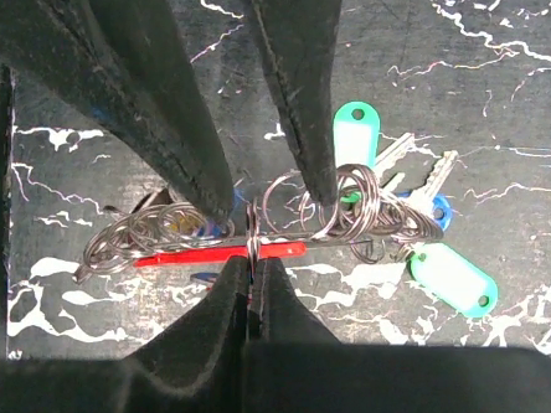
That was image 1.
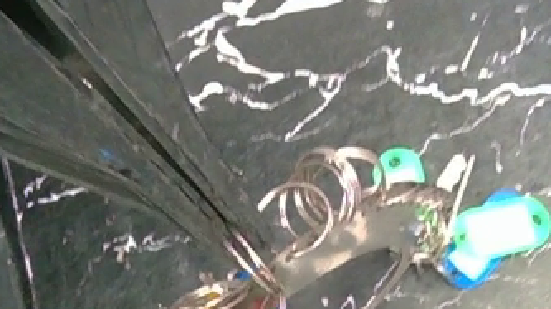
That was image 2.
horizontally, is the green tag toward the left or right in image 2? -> right
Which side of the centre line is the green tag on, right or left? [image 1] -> right
